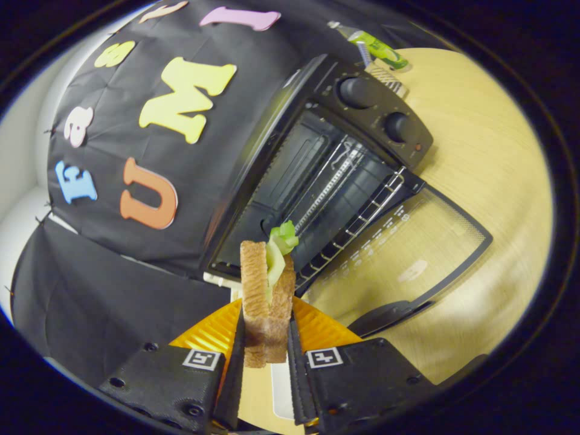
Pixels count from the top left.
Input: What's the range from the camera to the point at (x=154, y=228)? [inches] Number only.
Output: 27.0
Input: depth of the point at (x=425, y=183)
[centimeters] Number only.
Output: 17.2
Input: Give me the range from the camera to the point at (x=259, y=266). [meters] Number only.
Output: 0.116
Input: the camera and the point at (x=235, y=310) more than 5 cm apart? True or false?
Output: true
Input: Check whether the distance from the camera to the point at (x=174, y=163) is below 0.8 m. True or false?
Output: true
